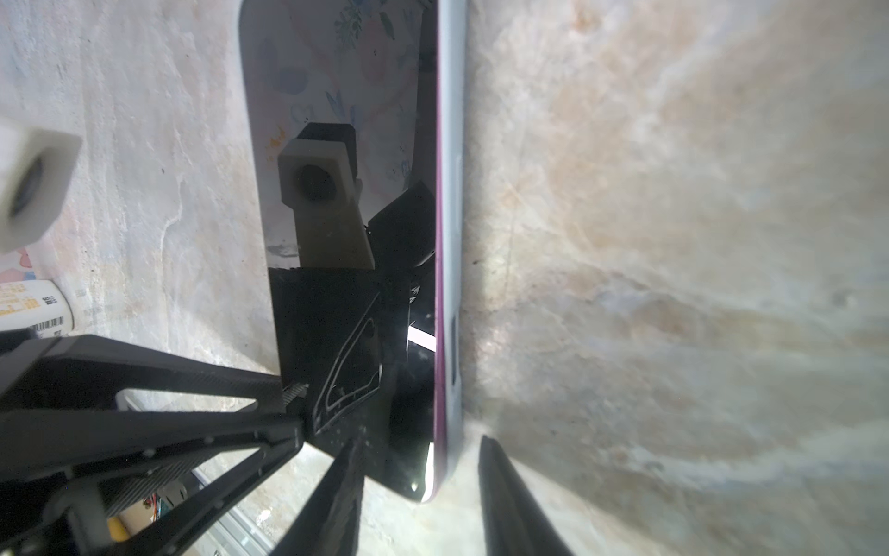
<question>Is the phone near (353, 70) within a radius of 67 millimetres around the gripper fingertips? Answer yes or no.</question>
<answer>no</answer>
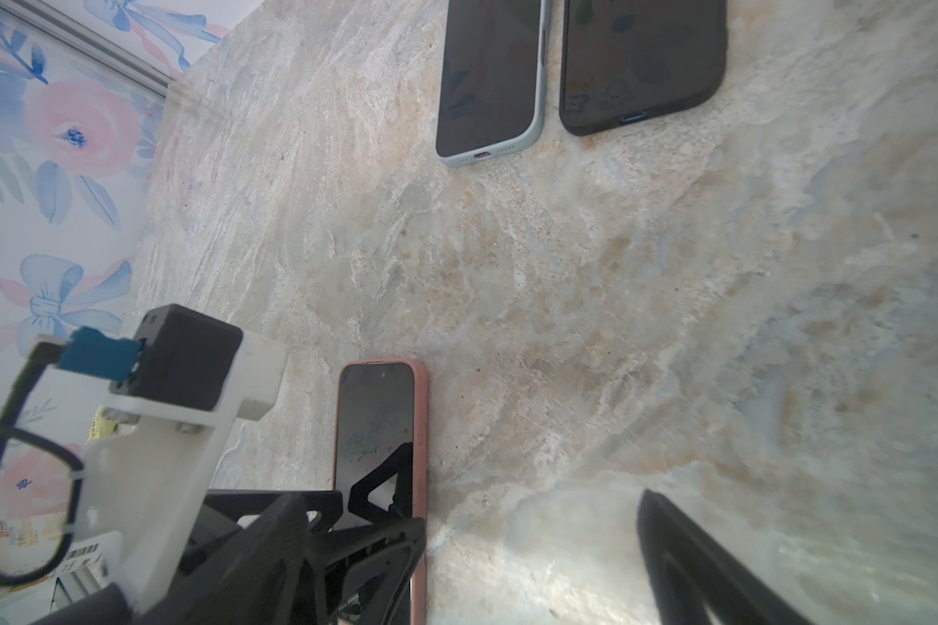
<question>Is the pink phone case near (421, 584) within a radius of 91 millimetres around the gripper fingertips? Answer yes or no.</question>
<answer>no</answer>
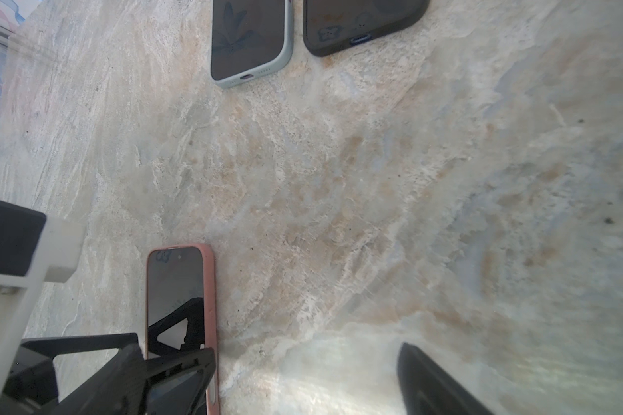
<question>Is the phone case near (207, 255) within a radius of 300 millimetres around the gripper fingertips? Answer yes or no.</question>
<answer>yes</answer>
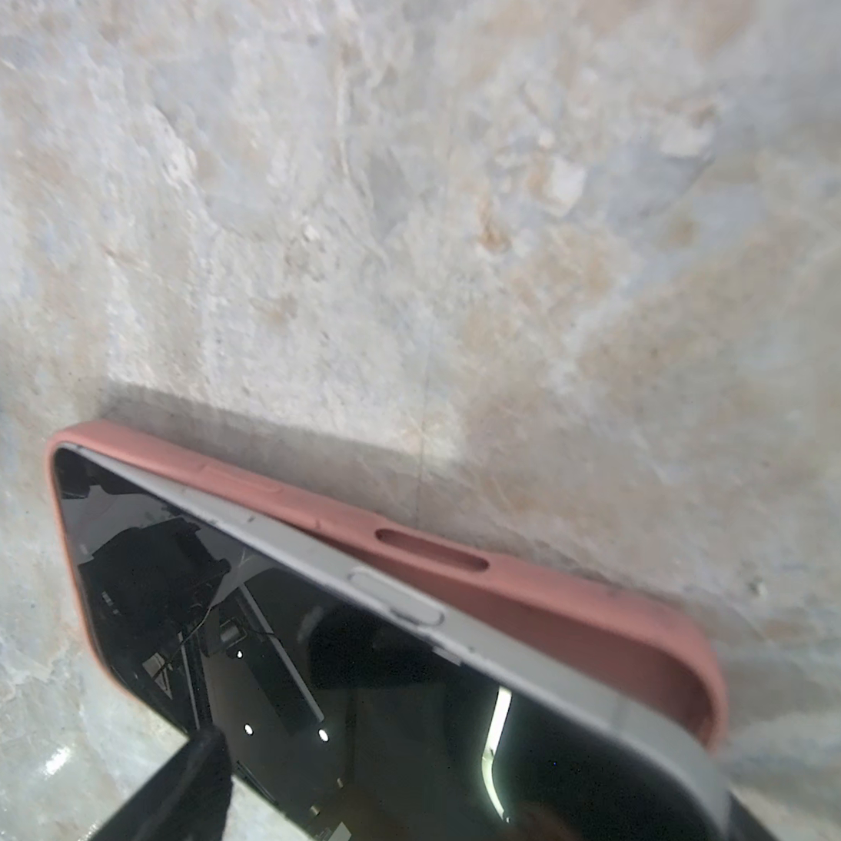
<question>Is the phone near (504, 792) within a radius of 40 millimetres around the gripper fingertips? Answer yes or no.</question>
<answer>yes</answer>
